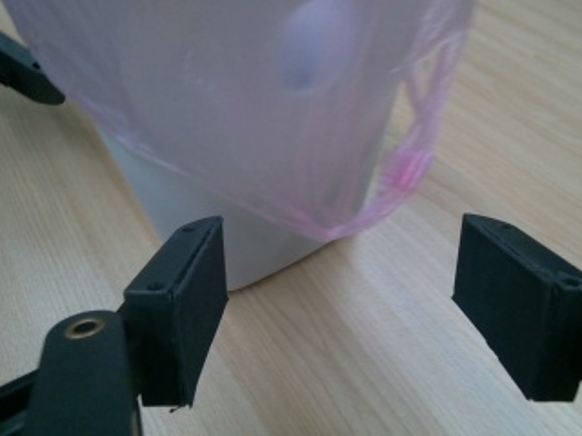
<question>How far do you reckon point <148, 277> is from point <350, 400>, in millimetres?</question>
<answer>120 millimetres</answer>
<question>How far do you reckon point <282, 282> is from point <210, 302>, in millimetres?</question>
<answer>108 millimetres</answer>
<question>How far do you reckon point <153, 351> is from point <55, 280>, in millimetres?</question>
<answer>152 millimetres</answer>
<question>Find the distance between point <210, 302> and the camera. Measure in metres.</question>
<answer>0.087 metres</answer>
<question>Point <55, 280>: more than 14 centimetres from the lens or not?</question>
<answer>Yes</answer>
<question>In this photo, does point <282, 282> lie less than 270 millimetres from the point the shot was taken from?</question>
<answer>Yes</answer>
